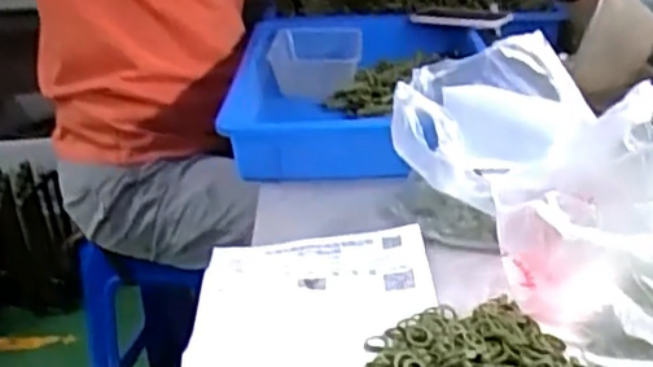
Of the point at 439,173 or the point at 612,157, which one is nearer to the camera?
the point at 612,157

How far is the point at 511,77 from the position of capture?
82.4 centimetres

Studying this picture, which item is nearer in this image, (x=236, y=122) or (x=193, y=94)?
(x=236, y=122)

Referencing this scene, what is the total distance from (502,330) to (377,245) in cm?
22.5

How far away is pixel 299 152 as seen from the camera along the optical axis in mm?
988

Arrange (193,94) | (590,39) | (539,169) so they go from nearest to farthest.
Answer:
1. (539,169)
2. (590,39)
3. (193,94)

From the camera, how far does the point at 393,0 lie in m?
1.683

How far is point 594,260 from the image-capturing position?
24.08 inches

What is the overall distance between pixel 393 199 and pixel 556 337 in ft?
1.124

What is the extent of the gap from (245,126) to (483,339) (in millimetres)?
471

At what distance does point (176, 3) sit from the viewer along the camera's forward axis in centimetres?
136.2

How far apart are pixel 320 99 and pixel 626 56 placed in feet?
1.574

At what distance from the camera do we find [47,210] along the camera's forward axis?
233.8 cm

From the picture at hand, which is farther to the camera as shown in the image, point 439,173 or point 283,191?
point 283,191

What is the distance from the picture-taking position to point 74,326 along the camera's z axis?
7.148 feet

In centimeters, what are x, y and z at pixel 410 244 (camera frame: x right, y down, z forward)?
(8.5, 6.1, 79.3)

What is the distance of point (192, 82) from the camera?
1309 mm

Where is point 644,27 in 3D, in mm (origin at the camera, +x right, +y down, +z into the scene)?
(433, -212, 1062)

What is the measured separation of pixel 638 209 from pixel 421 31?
3.048ft

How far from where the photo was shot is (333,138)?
3.116 ft

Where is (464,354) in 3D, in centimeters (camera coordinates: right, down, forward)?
(10.5, 13.0, 59.3)

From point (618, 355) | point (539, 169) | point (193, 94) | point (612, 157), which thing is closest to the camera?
point (618, 355)

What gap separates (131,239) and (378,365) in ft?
2.679
